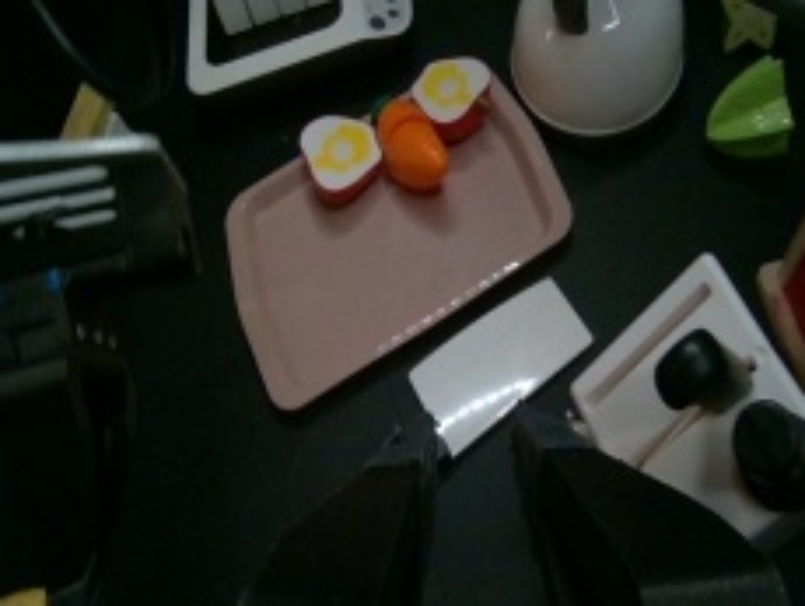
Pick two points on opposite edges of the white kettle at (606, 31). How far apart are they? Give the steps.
Real size ≈ 11.4 cm
Opposite edges: (516, 31), (684, 31)
Apparent size = 684 − 516 = 168 px
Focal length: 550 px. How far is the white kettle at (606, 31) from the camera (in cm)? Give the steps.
Distance from the camera = focal length × real size / apparent size = 550 × 11.4 / 168 = 37.3 cm
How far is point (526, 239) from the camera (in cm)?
36.9
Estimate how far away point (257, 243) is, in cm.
39.6
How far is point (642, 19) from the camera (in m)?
0.352
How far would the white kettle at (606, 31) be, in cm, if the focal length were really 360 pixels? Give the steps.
Distance from the camera = focal length × real size / apparent size = 360 × 11.4 / 168 = 24.4 cm
